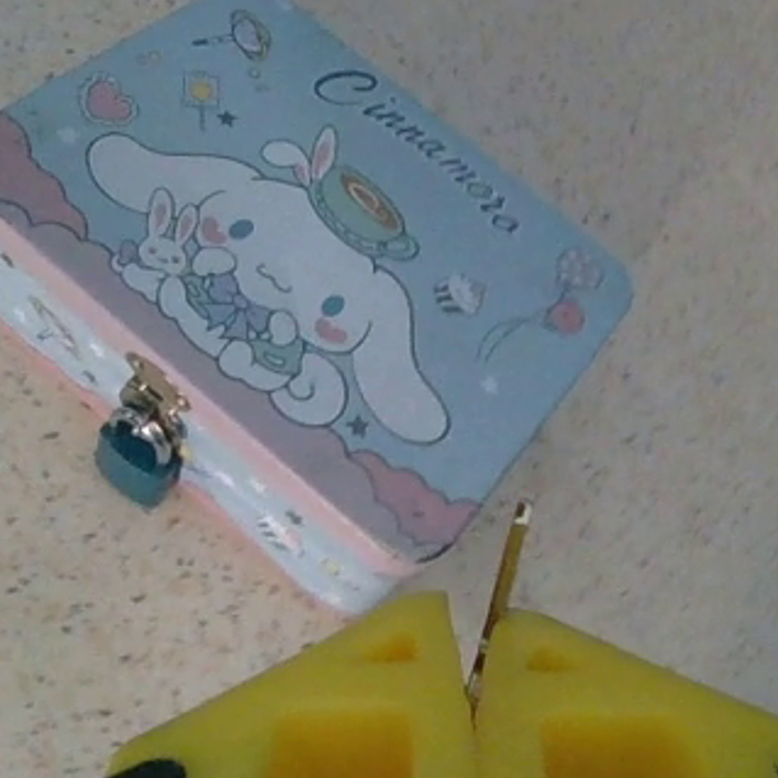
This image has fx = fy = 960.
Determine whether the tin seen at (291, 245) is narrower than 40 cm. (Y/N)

Y.

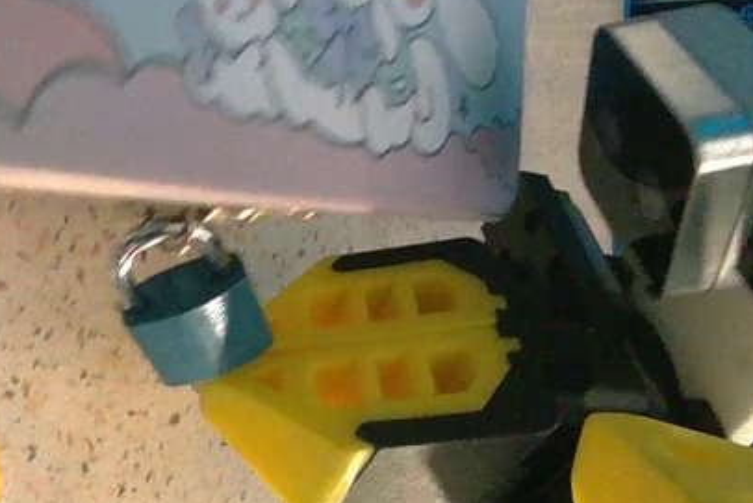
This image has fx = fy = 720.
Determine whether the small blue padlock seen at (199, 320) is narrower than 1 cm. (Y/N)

N.

